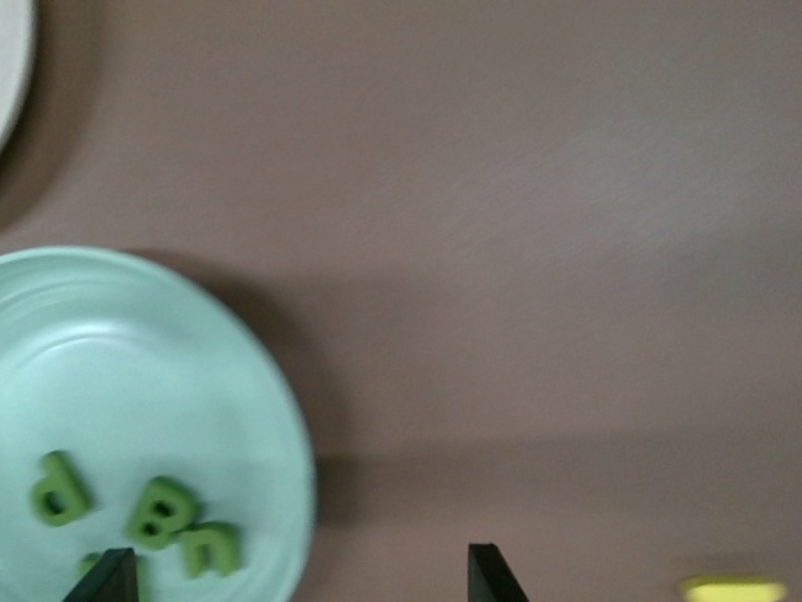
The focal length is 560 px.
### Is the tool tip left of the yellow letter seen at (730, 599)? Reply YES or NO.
YES

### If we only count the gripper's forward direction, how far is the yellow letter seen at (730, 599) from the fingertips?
0.063 m

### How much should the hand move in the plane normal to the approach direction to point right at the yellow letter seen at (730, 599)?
0.175 m to the right / 0.054 m down

